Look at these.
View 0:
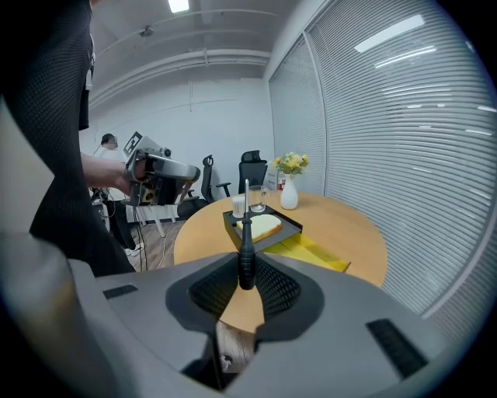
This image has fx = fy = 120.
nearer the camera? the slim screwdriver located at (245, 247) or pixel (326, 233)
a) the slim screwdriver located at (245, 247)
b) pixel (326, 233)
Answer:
a
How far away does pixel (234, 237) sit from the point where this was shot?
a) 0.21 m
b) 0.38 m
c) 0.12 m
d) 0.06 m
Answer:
b
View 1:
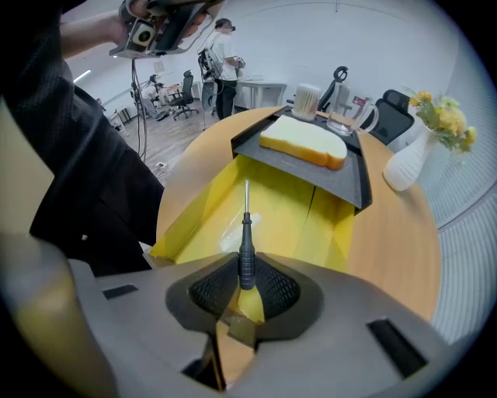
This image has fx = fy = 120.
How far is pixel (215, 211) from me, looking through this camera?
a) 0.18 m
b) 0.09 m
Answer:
a
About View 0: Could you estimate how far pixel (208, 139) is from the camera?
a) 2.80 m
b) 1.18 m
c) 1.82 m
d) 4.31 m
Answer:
c
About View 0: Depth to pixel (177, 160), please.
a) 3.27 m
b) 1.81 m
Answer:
b
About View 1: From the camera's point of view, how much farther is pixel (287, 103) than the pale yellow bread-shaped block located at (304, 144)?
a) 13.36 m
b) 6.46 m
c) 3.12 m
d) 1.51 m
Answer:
d
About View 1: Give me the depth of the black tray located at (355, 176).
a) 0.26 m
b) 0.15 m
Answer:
b
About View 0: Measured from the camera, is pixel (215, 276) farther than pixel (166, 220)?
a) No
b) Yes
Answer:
a
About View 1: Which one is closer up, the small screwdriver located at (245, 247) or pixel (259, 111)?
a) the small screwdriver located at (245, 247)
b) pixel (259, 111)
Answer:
a
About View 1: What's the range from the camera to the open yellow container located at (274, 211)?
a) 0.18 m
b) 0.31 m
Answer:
a
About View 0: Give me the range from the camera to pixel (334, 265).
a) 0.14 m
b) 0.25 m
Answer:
b
